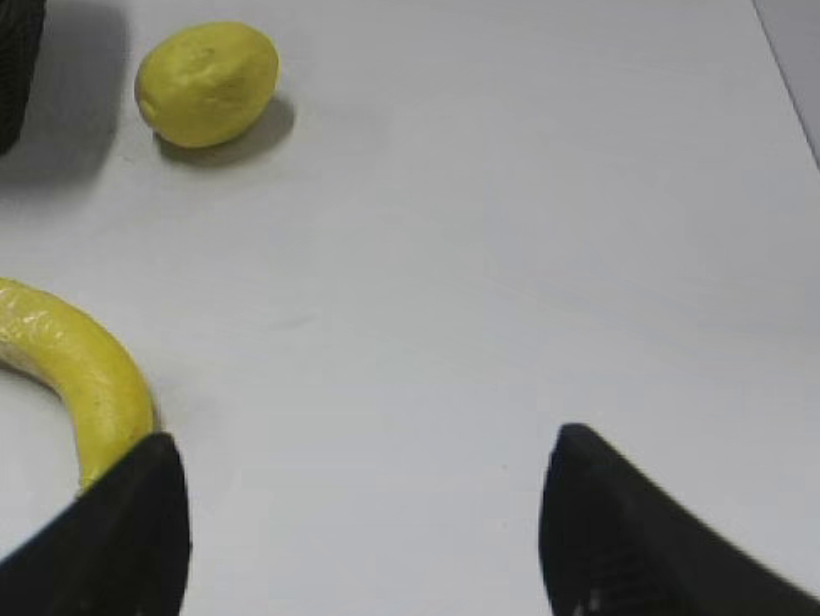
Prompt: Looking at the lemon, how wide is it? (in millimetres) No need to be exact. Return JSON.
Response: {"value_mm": 90}

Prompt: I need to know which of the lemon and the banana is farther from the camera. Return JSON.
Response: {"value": "lemon"}

